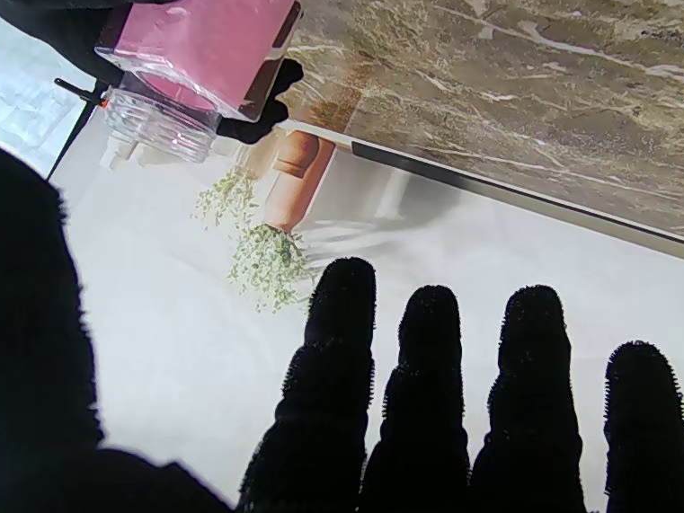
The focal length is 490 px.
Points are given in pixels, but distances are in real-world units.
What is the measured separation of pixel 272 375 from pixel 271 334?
0.197 ft

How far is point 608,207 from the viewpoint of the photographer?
16.96 inches

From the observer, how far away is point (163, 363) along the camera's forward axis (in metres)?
0.837

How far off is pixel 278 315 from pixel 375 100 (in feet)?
1.281

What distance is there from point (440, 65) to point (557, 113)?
8.4cm

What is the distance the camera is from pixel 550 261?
1.840 ft

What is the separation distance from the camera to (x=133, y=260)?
938 mm

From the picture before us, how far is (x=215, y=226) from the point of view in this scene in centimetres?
85.3

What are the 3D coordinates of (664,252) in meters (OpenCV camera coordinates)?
(0.348, -0.005, 0.498)

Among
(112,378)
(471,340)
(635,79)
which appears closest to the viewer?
(635,79)

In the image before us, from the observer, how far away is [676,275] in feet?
1.608

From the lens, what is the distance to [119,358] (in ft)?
2.926

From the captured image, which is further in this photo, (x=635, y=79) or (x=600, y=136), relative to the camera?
(x=600, y=136)

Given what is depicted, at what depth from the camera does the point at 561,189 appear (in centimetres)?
45.1

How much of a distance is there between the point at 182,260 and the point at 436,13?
70.2 cm

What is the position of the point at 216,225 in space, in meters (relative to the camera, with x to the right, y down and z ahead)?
(-0.209, -0.053, 0.852)

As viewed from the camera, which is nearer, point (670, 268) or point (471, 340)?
point (670, 268)
